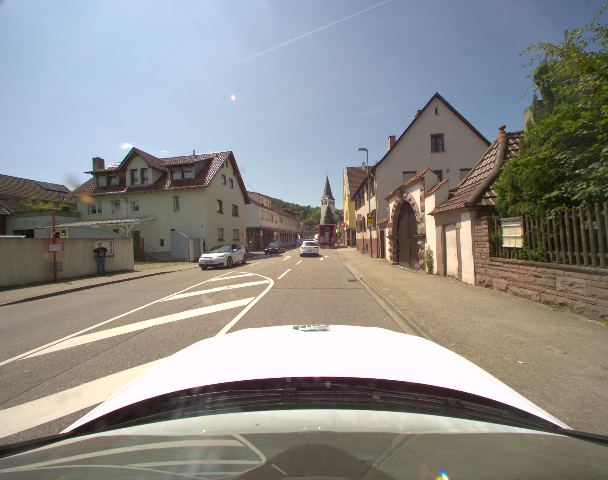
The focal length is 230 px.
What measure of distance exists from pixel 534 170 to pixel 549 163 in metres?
0.24

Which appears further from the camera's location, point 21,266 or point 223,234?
point 223,234

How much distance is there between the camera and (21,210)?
2313cm

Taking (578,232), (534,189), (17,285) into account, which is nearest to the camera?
(578,232)

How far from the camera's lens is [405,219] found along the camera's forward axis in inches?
487

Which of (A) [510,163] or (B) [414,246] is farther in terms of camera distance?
(B) [414,246]

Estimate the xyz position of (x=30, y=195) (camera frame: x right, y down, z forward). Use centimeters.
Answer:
(-3098, -476, 2540)

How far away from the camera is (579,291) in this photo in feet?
12.4

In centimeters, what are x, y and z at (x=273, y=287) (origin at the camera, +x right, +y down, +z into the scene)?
(-114, 158, 739)

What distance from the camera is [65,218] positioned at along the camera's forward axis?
2219 cm

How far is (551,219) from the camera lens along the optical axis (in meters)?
4.27

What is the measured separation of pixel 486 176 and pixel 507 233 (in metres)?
2.66

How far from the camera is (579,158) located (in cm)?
392

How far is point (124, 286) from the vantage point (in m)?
8.64

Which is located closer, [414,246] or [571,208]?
[571,208]

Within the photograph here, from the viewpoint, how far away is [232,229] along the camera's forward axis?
26447mm

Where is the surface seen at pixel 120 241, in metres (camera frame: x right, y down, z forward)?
(-10.99, 0.15, 13.31)

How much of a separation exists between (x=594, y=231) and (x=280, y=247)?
2591cm

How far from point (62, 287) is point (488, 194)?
14807 mm

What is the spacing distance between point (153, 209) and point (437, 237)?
2436cm

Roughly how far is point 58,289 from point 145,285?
296cm

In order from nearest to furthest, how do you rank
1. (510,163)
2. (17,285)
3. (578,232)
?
1. (578,232)
2. (510,163)
3. (17,285)

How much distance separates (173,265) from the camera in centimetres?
1729
